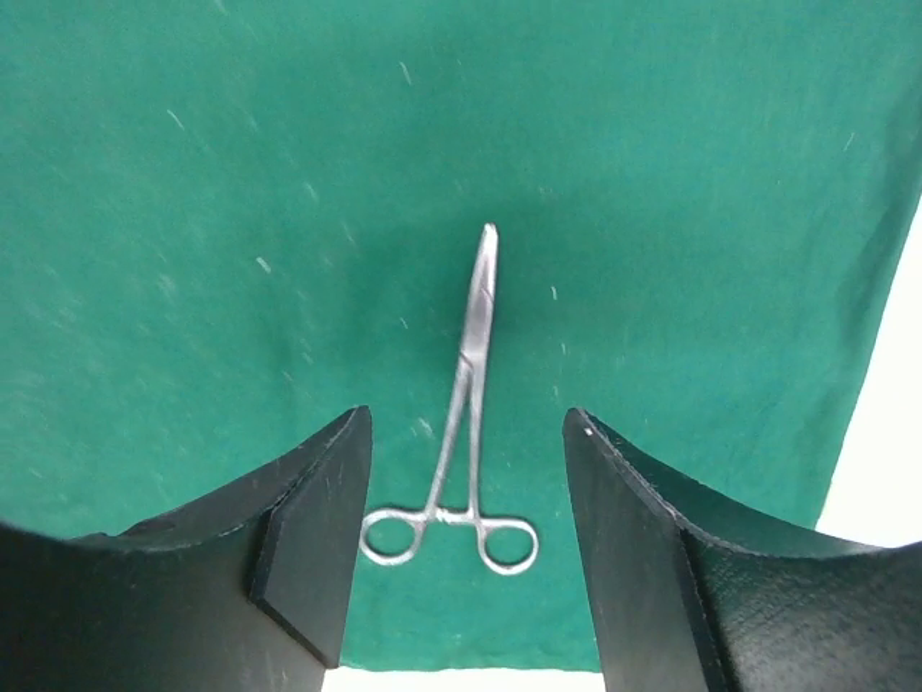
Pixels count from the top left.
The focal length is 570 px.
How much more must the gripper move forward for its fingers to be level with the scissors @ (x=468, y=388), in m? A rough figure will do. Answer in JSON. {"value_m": 0.03}
